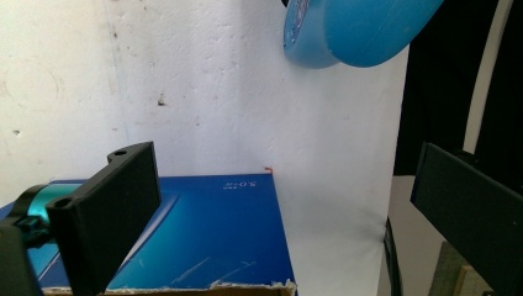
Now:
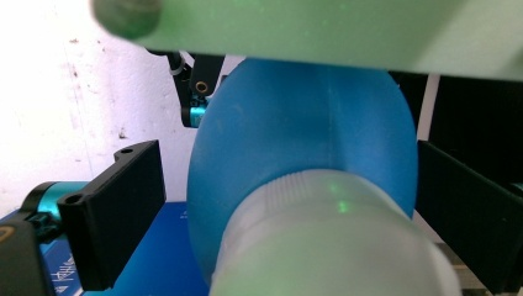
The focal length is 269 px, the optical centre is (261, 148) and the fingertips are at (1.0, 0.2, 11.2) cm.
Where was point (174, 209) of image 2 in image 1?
[214, 181]
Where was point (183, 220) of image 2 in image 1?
[227, 190]
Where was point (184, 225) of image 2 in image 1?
[230, 194]
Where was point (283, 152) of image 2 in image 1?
out of view
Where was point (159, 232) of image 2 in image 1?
[199, 201]
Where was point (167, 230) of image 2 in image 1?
[211, 199]
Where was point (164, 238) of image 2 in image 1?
[206, 206]
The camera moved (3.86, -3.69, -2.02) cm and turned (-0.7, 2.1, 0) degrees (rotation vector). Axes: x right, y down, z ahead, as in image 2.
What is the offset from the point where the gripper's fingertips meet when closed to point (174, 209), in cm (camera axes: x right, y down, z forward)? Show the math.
Match in image 1: (214, 181)
Lens distortion: small
Without the rotation = (214, 181) rotated by (0.7, -2.1, 0) degrees = (204, 178)
Disparity in y = 178 - 209 = -31 px
Pixels from centre = 178 - 148 = 30 px
Depth = (focal length * move down - pixels from centre * move ahead) / disparity = (269 * (-3.69) - 30 * (-2.02)) / (-31) = (-992.61 - (-60.6)) / (-31) = -932.01 / (-31) = 30.1 cm
Right of the camera = (x - centre x) * depth / focal length = (174 - 261) * 30.1 / 269 = -9.7 cm
Down from the camera = (y - centre y) * depth / focal length = (209 - 148) * 30.1 / 269 = 6.8 cm
Offset = (right, down, depth) - fingertips = (-9.7, 6.8, 30.1) - (1.0, 0.2, 11.2) = (-10.7, 6.6, 18.9) cm
Is that point where the fingertips would close? no
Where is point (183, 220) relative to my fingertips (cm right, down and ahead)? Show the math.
Match in image 1: (227, 190)
Lens distortion: small
Without the rotation = (227, 190) rotated by (0.7, -2.1, 0) degrees = (217, 187)
Disparity in x = 217 - 183 = 34 px
Pixels from centre = 217 - 261 = -44 px
Depth = (focal length * move right - pixels from centre * move ahead) / disparity = (269 * 3.86 - (-44) * (-2.02)) / 34 = (1038.34 - 88.88) / 34 = 949.46 / 34 = 27.9 cm
Right of the camera = (x - centre x) * depth / focal length = (183 - 261) * 27.9 / 269 = -8.1 cm
Down from the camera = (y - centre y) * depth / focal length = (220 - 148) * 27.9 / 269 = 7.5 cm
Offset = (right, down, depth) - fingertips = (-8.1, 7.5, 27.9) - (1.0, 0.2, 11.2) = (-9.1, 7.3, 16.7) cm
Is that point where the fingertips would close? no
